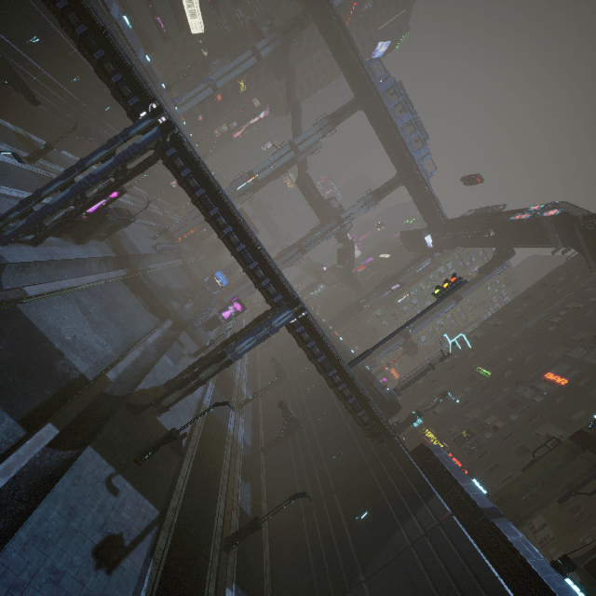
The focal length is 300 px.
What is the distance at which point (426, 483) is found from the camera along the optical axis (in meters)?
18.3

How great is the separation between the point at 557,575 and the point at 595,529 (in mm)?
24402

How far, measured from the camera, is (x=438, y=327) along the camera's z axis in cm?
7575

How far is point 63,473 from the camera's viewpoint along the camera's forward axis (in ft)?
40.1

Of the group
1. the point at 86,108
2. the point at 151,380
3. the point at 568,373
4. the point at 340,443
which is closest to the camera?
the point at 151,380

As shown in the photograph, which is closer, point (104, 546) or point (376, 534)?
point (104, 546)

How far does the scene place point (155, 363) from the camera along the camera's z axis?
77.7ft

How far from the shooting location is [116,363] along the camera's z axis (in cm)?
1991

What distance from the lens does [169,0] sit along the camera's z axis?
139 feet

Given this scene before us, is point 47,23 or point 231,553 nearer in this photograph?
point 231,553

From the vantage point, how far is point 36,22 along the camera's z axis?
21.5 metres

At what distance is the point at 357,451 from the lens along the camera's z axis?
77.9ft

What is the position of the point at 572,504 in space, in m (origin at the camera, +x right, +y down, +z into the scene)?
(22.92, 17.24, 24.91)

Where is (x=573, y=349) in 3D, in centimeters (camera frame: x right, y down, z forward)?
(2889, 543, 3128)

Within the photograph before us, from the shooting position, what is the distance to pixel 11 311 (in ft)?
53.1

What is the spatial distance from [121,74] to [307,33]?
7024 cm

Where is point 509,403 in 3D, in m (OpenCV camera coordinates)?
(21.71, 10.83, 30.53)

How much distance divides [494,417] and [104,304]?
3808cm

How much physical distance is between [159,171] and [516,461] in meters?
67.7

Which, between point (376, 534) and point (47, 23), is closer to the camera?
point (376, 534)

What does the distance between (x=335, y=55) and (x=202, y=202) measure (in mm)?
48157

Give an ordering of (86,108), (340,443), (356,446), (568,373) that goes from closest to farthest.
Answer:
(356,446), (340,443), (568,373), (86,108)

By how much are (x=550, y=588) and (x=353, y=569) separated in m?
9.18
